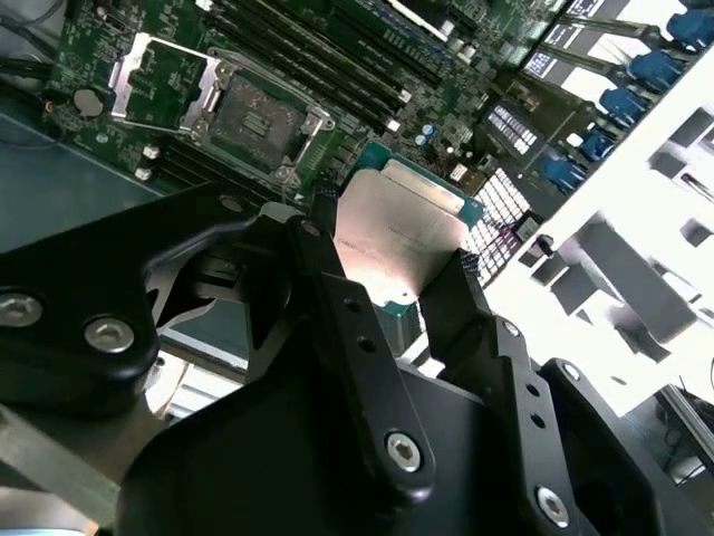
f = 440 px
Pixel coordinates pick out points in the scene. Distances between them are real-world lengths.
Q1. Estimate the distance that separates point x=559, y=355 and point x=565, y=266. Roughly is fine. Don't use digits.
A1. sixteen centimetres

Q2. Estimate the distance that separates point x=296, y=333 and point x=221, y=199. Roughly is fine. Don't use digits.
A2. four centimetres

Q3. Estimate the distance that separates point x=165, y=430 and point x=602, y=218. Roughly is fine. Don't use digits.
A3. forty-two centimetres

Q4. Work out how far point x=350, y=114 is from the camera's viewpoint. Roughly is fine. Don't use digits.
A4. thirty-three centimetres

Q5. Is it the case that point x=221, y=199 is closer to the camera than point x=559, y=355?
A5. yes

Q6. Work out how far point x=165, y=430 is from the camera's viewpoint. Roughly is fine. Don't use digits.
A6. six centimetres

